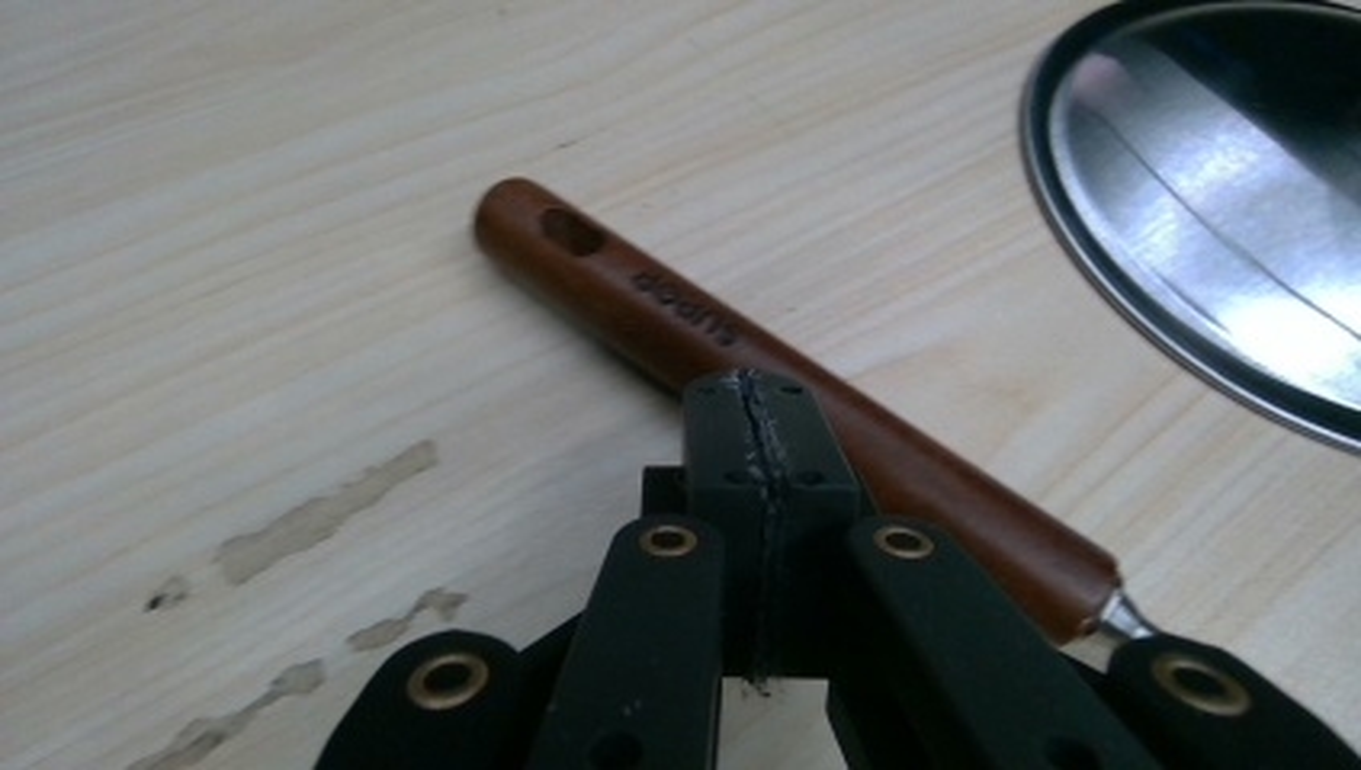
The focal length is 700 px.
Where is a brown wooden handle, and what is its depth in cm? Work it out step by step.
Position in the image: (678, 332)
Edge pixels: (483, 204), (1100, 609)
Apparent size = √((1100 - 483)² + (609 - 204)²) = 738 px
Actual size ≈ 12.6 cm
Distance from the camera = focal length · actual size / apparent size = 700 · 12.6 / 738 = 12.0 cm
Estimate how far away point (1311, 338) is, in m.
0.141
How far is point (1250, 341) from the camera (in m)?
0.141
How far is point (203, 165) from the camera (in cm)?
16.1
